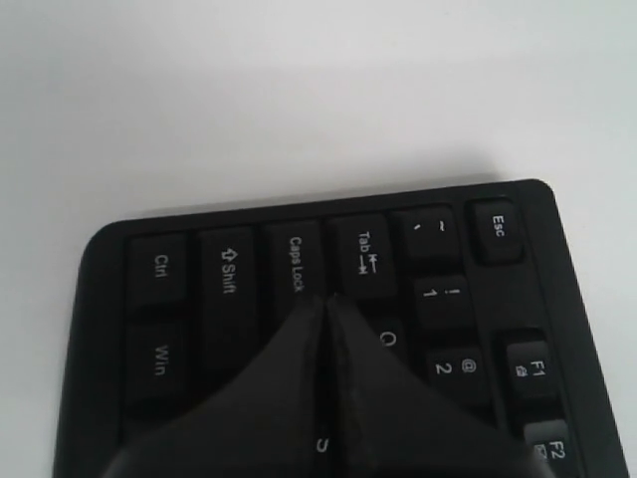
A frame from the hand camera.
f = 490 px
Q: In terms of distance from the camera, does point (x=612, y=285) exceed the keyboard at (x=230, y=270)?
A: Yes
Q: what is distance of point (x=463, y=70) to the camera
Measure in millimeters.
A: 179 millimeters
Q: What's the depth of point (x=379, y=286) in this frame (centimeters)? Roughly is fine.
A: 13 centimeters
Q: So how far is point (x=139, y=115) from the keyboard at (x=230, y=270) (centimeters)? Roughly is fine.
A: 7 centimeters
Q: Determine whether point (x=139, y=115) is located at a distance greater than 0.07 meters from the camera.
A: Yes
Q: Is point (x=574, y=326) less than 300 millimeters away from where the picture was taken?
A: Yes
